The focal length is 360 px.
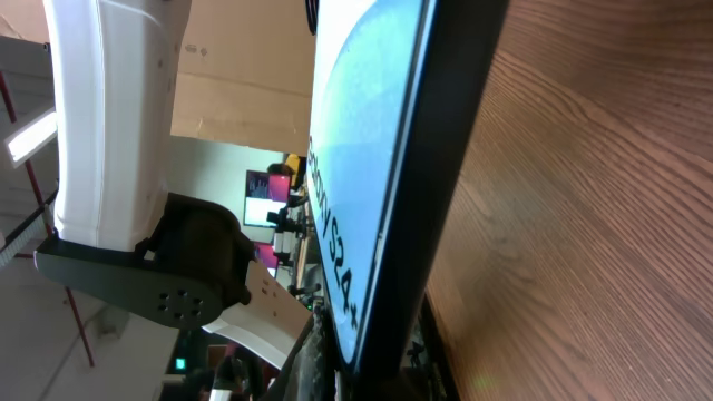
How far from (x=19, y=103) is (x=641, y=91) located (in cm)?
397.7

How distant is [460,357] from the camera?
45.9cm

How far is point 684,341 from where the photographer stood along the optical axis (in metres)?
0.218

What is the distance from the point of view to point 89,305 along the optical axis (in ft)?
12.814

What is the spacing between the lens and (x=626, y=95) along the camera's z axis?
278 mm

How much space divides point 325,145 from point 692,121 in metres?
0.269

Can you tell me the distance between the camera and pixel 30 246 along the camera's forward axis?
128.85 inches

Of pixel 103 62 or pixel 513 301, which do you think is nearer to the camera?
pixel 103 62

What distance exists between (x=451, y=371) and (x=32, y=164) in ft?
12.554

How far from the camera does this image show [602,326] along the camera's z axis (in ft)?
0.891

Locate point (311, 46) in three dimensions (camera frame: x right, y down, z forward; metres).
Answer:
(-0.088, -0.320, 0.754)

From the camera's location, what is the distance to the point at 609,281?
271 mm

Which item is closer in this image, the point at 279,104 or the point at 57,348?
the point at 279,104

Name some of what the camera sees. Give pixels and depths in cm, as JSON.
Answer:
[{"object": "phone", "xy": [362, 167], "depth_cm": 5.5}]

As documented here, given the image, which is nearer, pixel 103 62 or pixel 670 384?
pixel 103 62

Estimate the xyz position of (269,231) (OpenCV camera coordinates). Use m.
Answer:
(-0.786, 0.299, 3.371)

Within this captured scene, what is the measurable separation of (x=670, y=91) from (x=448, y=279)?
341 millimetres

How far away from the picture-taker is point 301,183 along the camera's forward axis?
11.074 feet
